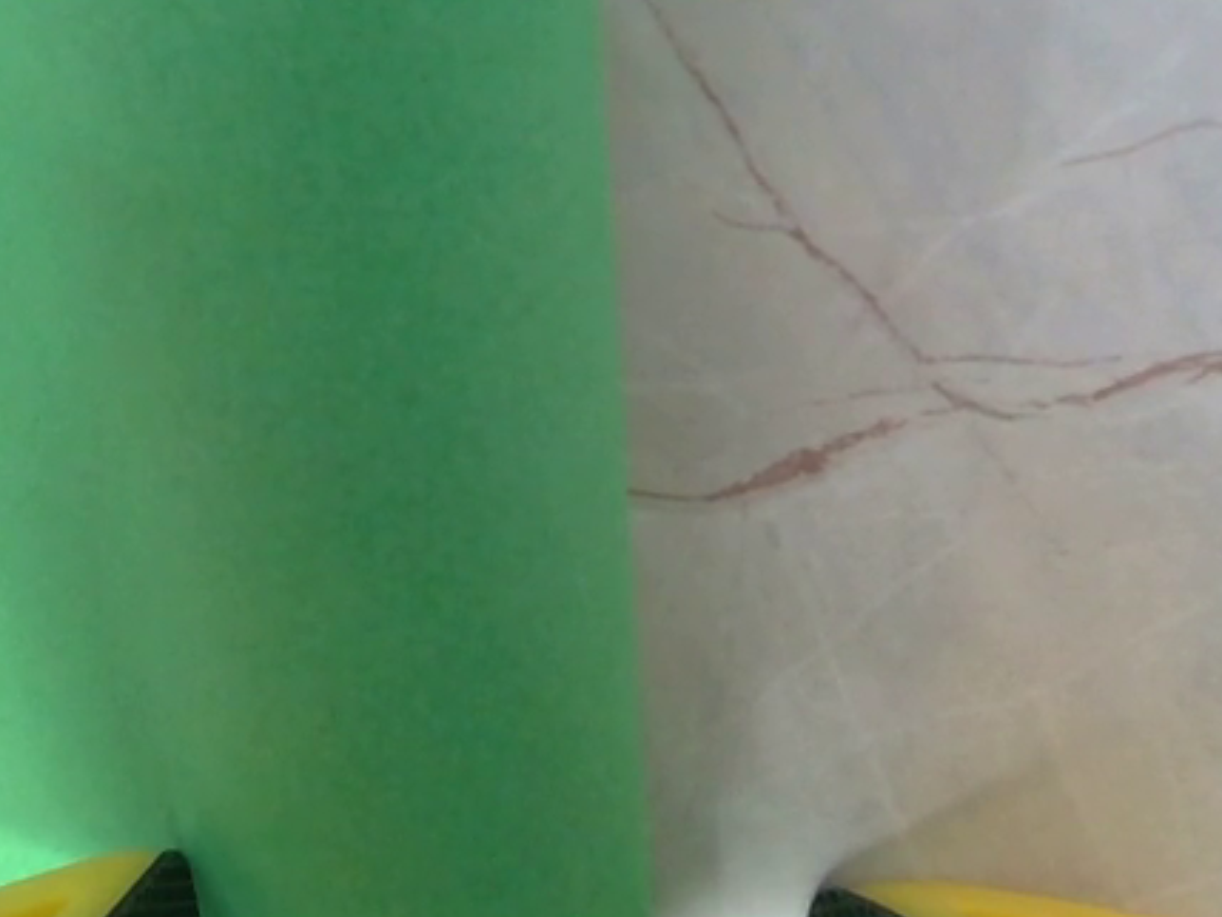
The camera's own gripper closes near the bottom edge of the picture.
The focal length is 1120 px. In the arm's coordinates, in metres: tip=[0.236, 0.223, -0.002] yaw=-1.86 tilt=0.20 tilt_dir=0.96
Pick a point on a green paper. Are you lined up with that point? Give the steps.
Green paper: at (115, 365)
Spot straight below the gripper: (522, 907)
Offset right in the picture ≈ -0.027 m
Offset up in the picture ≈ 0.046 m
Picture right, in the arm's axes = (cos(yaw), sin(yaw)) = (cos(-1.86), sin(-1.86)) = (-0.285, -0.958)
Picture up, in the arm's axes = (-sin(yaw), cos(yaw)) = (0.958, -0.285)
Move = offset right × picture right + offset up × picture up = -0.027 × (-0.285, -0.958) + 0.046 × (0.958, -0.285) = (0.052, 0.013) m
Target = tip + move = (0.236, 0.223) + (0.052, 0.013) = (0.288, 0.236) m
Length of the move = √(0.052² + 0.013²) = 0.054 m
Lined up (within 0.02 m)? 0.054 ≥ 0.02, so no
